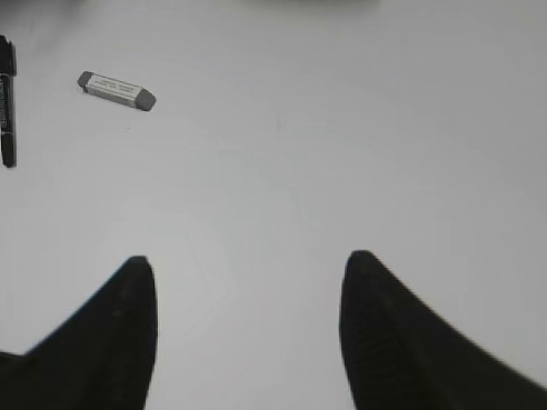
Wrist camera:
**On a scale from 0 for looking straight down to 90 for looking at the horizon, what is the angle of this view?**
29°

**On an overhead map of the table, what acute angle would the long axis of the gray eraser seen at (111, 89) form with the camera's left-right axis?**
19°

